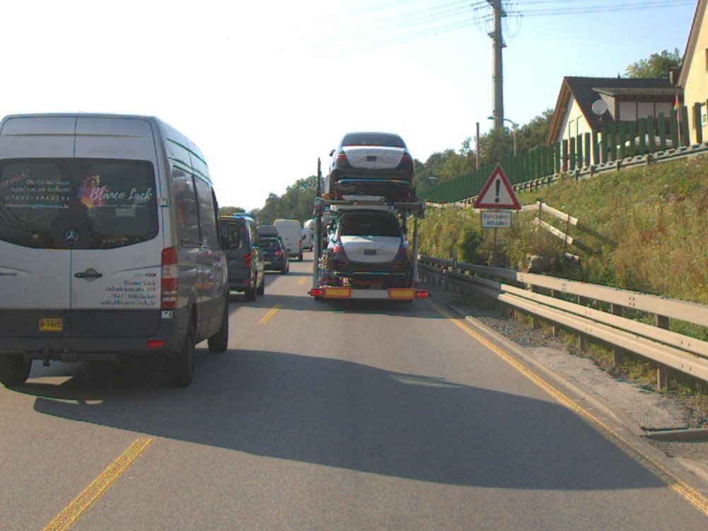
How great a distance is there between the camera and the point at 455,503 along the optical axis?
266 inches

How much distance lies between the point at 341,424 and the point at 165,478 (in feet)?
8.31

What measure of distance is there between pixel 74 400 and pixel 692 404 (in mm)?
5741

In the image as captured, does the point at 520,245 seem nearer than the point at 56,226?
No

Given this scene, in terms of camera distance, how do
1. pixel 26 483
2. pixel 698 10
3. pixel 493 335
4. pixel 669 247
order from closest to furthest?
pixel 26 483
pixel 493 335
pixel 669 247
pixel 698 10

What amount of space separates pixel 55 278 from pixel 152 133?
1510 mm

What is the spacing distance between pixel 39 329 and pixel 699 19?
57.3m

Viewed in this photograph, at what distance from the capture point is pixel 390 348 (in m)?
16.4

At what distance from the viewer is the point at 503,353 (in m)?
15.4

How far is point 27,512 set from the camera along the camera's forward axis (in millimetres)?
6448

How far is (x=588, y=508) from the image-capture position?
6.60m

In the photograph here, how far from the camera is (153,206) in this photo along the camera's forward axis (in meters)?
10.3

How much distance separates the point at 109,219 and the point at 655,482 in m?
5.28

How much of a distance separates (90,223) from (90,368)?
1.74 metres

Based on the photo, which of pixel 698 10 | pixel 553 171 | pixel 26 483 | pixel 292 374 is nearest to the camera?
pixel 26 483

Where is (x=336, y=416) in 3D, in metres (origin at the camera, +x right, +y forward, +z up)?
(-0.15, 9.94, -1.24)

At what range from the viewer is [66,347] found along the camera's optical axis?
10.2 metres

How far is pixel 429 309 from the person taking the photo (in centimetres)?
2464

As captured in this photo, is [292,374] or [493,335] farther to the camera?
[493,335]

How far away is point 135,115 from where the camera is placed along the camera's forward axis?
1035 centimetres

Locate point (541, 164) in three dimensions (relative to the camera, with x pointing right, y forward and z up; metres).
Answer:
(7.66, 46.39, 3.94)

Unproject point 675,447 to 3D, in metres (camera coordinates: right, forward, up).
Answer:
(2.53, 8.97, -1.36)

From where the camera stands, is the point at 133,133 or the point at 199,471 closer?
the point at 199,471
